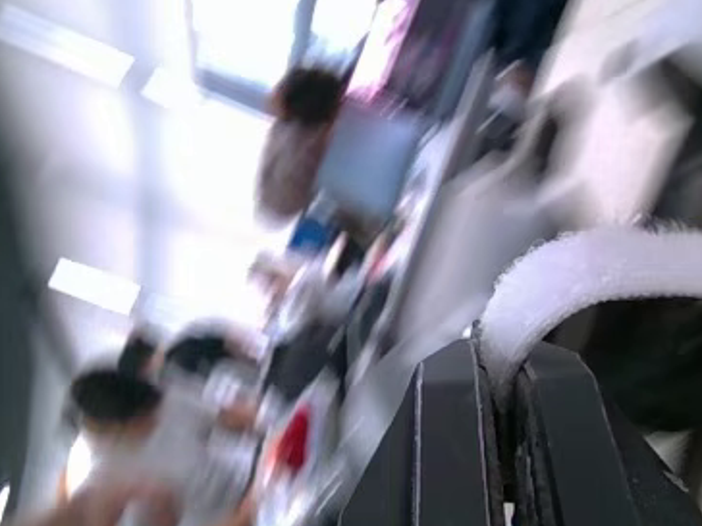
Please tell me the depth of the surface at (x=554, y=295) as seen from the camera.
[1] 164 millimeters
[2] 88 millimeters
2
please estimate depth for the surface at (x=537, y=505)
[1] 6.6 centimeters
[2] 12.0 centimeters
1
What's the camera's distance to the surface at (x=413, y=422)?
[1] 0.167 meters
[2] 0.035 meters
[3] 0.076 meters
3
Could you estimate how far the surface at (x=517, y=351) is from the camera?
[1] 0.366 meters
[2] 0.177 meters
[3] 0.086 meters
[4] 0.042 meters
3
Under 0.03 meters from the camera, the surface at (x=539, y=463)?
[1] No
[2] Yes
1
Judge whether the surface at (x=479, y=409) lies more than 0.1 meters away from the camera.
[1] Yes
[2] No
2
